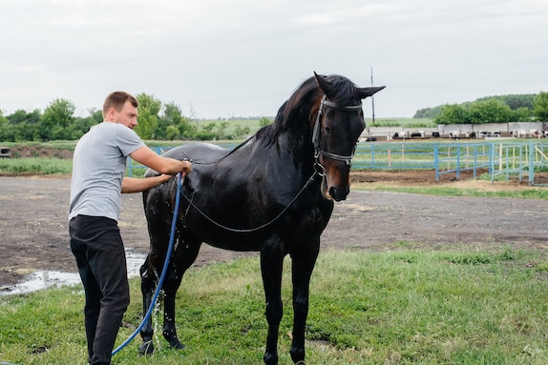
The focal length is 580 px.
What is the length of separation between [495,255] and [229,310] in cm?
426

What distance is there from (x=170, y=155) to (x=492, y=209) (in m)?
11.1

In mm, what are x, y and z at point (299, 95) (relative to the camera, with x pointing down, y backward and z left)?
(-627, -4157, -183)

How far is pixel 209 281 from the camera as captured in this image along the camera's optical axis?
7203 mm

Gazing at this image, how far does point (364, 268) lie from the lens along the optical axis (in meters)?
7.55

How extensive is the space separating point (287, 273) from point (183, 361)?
10.5 feet

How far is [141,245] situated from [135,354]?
5.71 meters

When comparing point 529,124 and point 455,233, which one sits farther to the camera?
point 529,124

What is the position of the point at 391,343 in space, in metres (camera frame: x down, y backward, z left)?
(1.38, -4.90, -1.01)

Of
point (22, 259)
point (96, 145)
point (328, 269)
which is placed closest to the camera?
point (96, 145)

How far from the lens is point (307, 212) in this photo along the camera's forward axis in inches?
159

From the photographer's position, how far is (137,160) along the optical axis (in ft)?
12.2

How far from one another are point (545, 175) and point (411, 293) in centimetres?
2007

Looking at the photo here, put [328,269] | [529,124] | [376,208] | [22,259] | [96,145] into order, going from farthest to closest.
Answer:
[529,124], [376,208], [22,259], [328,269], [96,145]

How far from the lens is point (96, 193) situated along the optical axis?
3.71m

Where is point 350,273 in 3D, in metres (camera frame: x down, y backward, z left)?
(1.17, -7.38, -0.99)

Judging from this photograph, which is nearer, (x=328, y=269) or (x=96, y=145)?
(x=96, y=145)

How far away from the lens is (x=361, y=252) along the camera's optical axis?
9175mm

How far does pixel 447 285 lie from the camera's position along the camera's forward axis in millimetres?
6559

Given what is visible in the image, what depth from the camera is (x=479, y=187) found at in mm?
19976

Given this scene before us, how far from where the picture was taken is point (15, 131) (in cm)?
6773

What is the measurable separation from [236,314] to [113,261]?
2.41 meters
